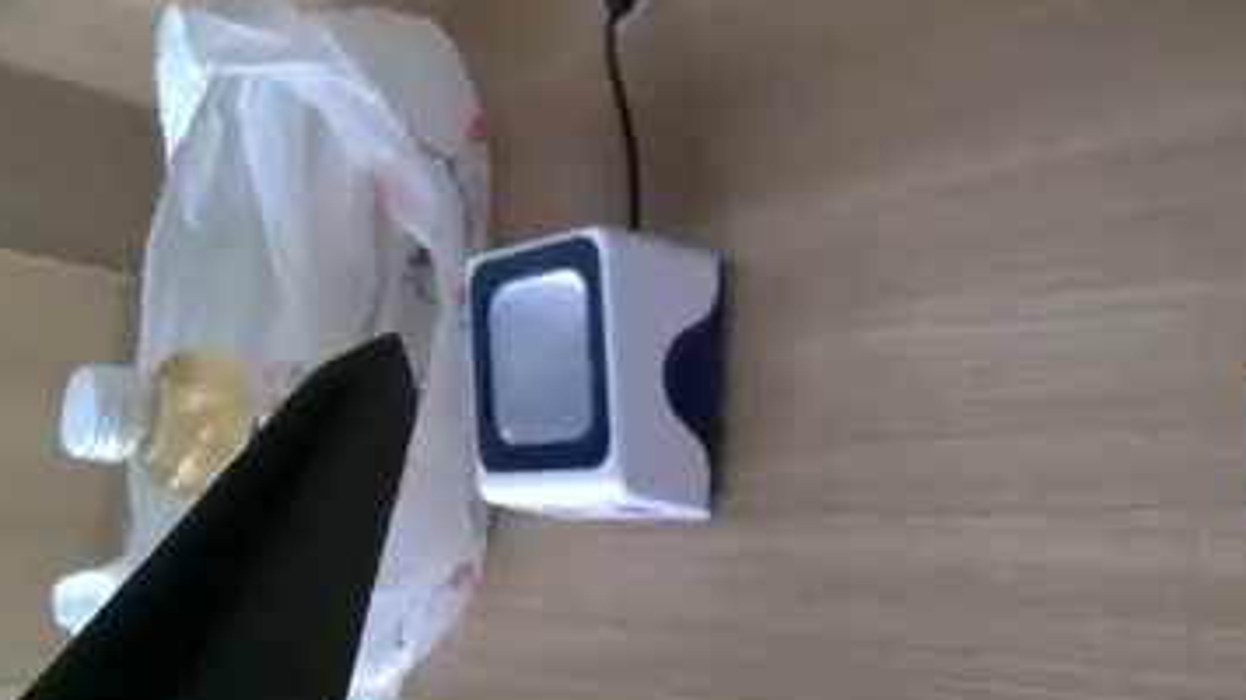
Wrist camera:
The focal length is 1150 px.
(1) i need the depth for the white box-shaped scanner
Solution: Depth: 46.9 cm.
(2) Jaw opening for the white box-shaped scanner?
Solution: It's about 11.2 cm across.
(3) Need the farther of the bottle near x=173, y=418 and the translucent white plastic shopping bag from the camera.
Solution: The translucent white plastic shopping bag, by depth.
